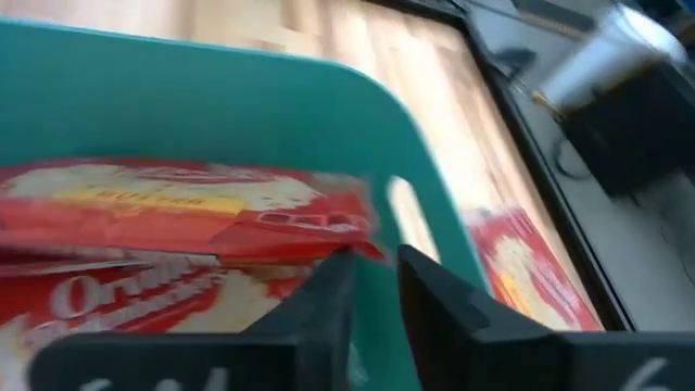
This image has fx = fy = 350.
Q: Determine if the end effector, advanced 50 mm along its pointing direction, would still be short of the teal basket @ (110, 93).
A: Yes.
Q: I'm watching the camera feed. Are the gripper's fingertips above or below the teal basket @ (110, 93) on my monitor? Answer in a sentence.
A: The gripper's fingertips appear below the teal basket @ (110, 93) in the photo.
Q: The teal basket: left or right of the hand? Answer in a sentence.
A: The side of the gripper that the teal basket is on is the left.
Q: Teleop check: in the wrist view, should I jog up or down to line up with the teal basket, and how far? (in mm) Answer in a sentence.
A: In tool coordinates, the vertical delta from the gripper's pointing axis to the teal basket is 44 mm up.
